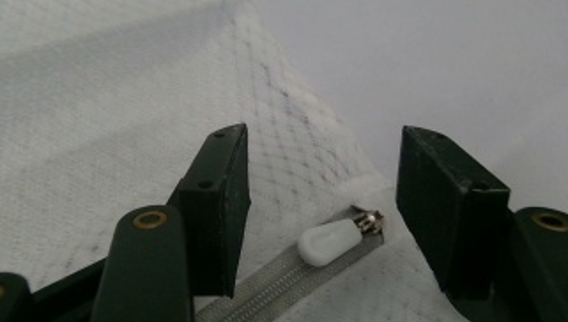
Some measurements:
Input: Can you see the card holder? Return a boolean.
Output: false
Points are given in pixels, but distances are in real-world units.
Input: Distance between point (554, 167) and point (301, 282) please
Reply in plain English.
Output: Roughly 17.0 cm in a straight line.
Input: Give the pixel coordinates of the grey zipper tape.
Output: (284, 292)
